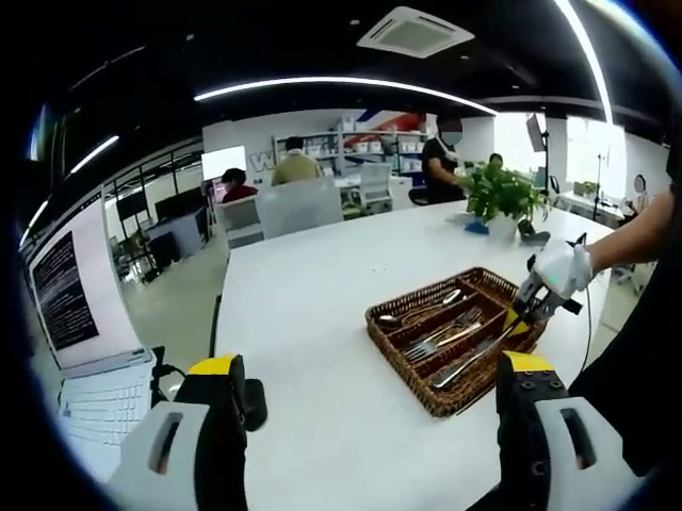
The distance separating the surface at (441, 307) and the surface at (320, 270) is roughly 1.3 feet.
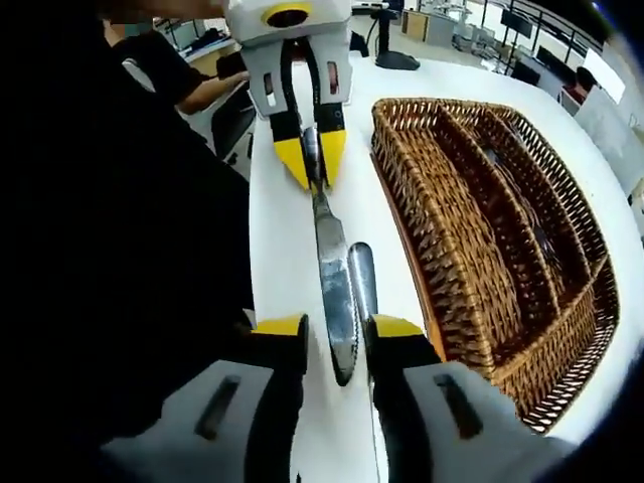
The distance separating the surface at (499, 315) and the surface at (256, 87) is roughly 0.9 feet.
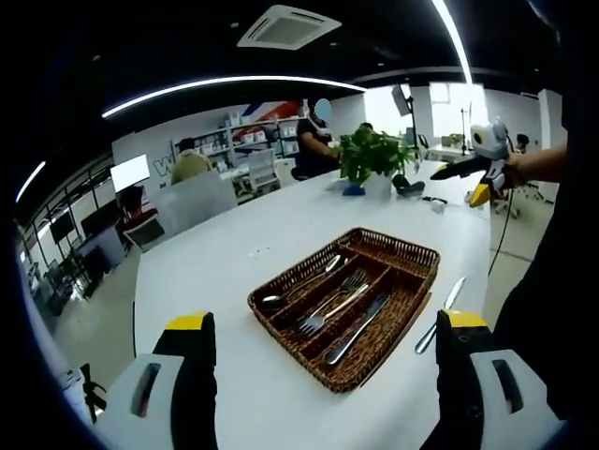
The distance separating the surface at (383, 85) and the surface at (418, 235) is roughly 19.0 feet.
